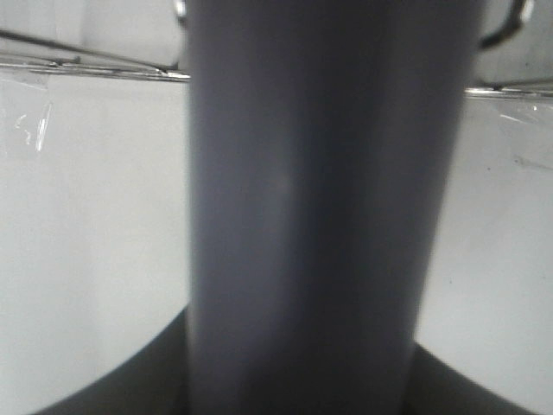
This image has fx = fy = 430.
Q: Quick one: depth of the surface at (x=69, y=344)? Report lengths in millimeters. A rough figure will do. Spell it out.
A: one hundred ninety-three millimetres
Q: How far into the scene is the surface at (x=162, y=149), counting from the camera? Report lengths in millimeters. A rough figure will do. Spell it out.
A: one hundred sixty-five millimetres
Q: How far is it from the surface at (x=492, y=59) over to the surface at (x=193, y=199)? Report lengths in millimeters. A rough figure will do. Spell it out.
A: one hundred eighteen millimetres
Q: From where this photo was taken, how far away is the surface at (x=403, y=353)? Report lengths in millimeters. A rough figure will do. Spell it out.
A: seventy-eight millimetres
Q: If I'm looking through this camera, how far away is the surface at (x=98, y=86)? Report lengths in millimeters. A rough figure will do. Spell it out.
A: one hundred sixty millimetres
